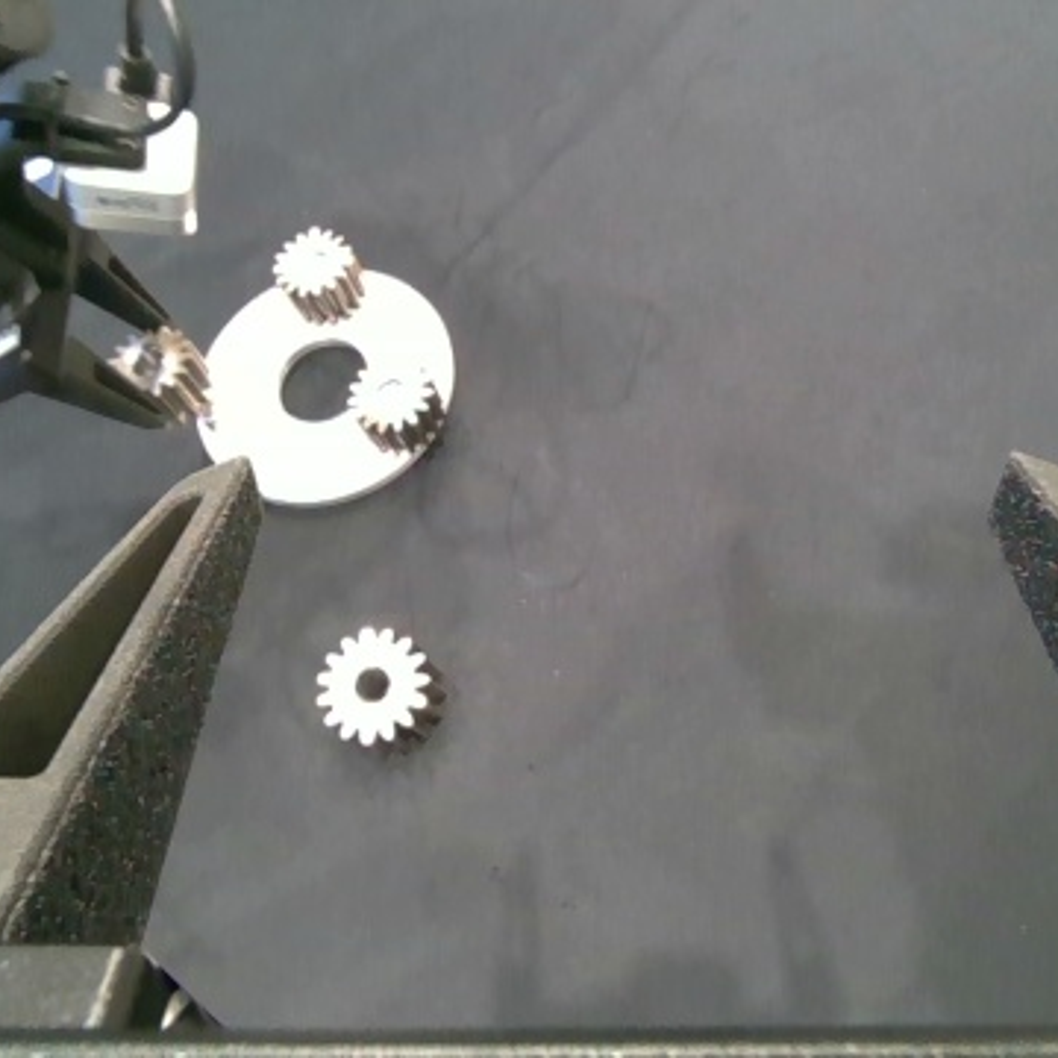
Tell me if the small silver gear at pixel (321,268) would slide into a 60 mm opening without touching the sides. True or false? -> true
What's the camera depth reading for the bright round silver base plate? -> 476 mm
